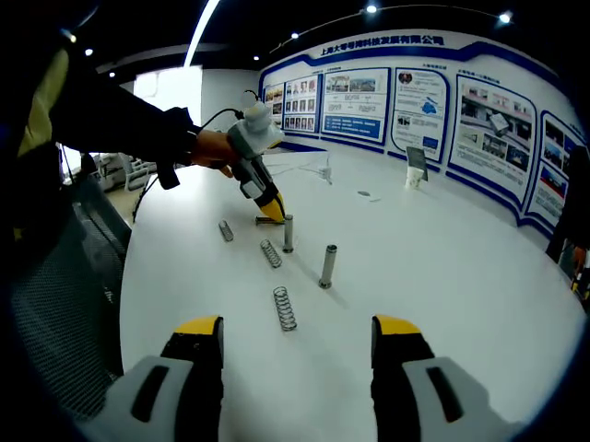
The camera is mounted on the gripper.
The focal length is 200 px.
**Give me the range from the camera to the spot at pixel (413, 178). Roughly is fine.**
Around 64 centimetres.

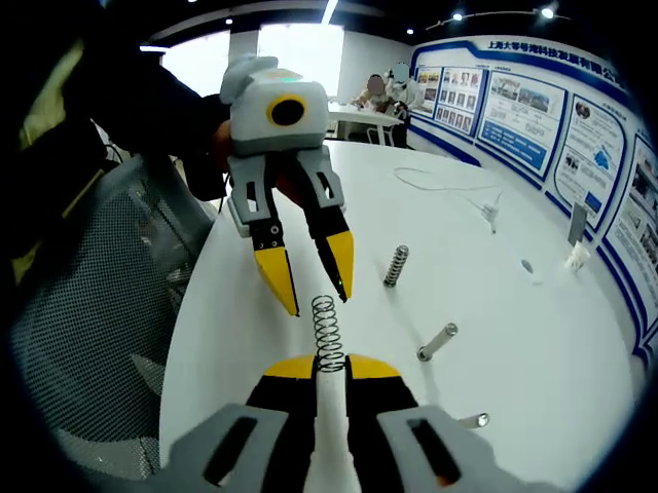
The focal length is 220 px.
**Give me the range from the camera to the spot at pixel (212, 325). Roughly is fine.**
Around 19 centimetres.

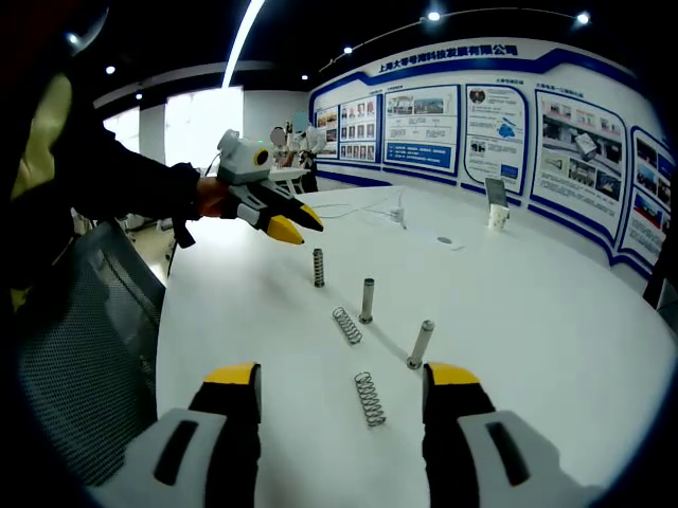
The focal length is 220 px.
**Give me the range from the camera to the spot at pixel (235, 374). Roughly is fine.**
Around 8 centimetres.

